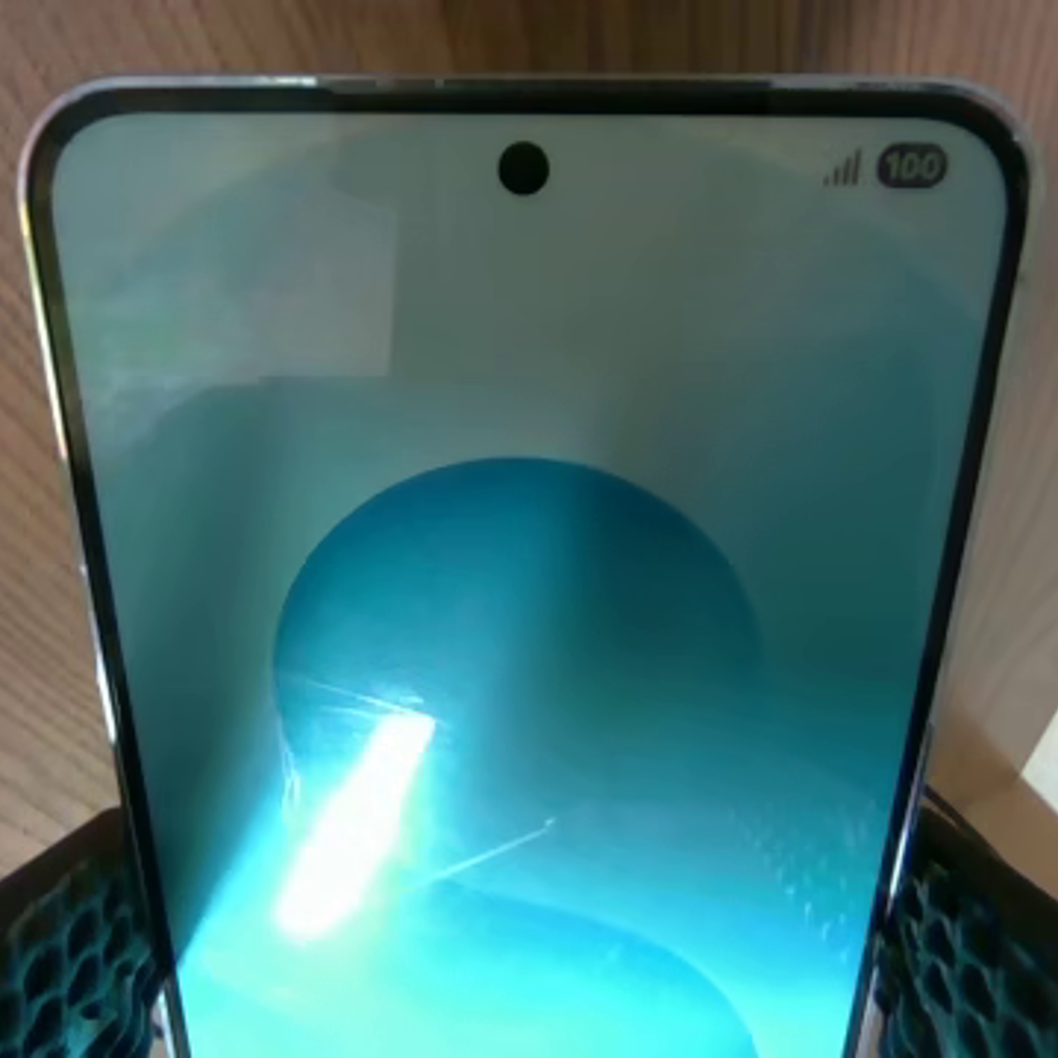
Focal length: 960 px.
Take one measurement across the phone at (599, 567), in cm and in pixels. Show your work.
Actual size ≈ 6.8 cm
Endpoints: (86, 567), (956, 567)
Size in pixels = 956 - 86 = 870 px
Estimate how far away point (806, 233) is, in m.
0.064
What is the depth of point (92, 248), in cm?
6.6
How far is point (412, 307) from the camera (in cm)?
6.7
